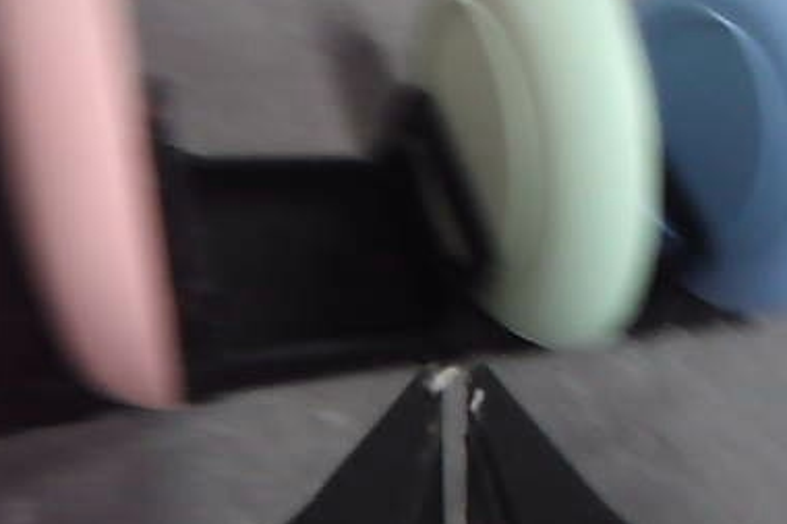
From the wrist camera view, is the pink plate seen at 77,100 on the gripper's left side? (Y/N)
Y
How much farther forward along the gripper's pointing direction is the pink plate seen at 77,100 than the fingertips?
11.6 cm
